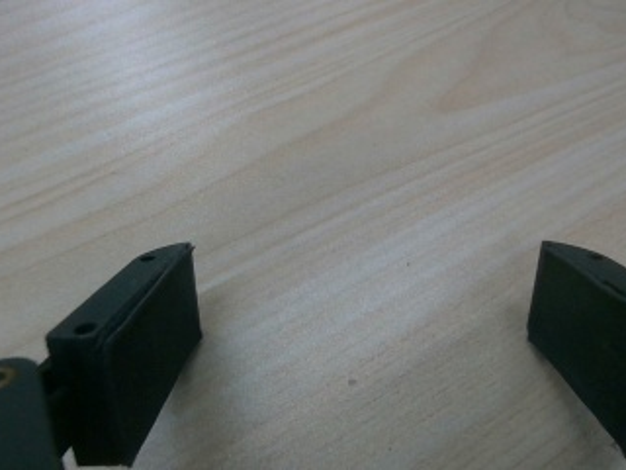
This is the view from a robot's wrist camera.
Input: Could you tell me how far apart the spot at 443,202 and the spot at 296,320 really are? (in mm) Just the number.
Output: 54
Input: How far from the camera would you say the spot at 83,451 is? (in mm) Just the number.
Output: 65
Input: From this vantage point, how far off is the spot at 296,320? (in mm) Just the number.
Output: 106
Input: Which is nearer to the camera, would you say: the spot at 12,437 or the spot at 159,122?
Output: spot at 12,437
Input: Would you say the spot at 443,202 or the spot at 443,422 is farther from the camera?
Output: spot at 443,202
